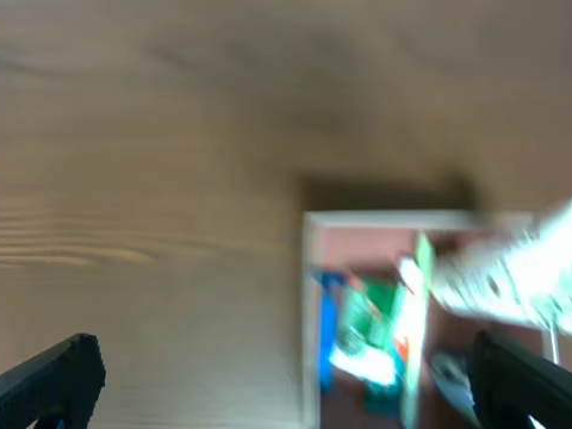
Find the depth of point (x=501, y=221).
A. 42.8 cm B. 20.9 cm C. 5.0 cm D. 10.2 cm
A
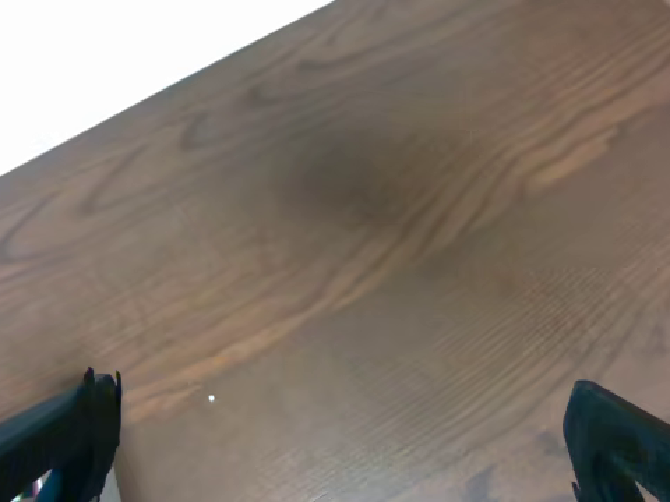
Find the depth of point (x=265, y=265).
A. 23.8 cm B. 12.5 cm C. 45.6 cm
C
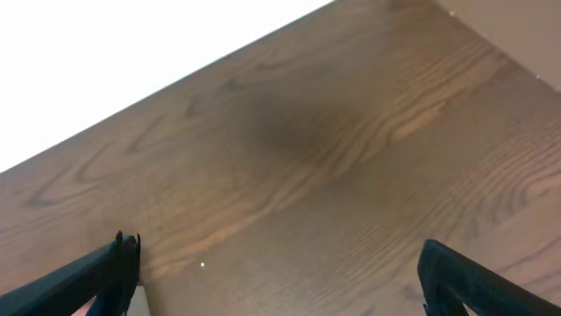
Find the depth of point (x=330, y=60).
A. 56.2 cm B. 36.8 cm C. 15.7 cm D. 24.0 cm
A
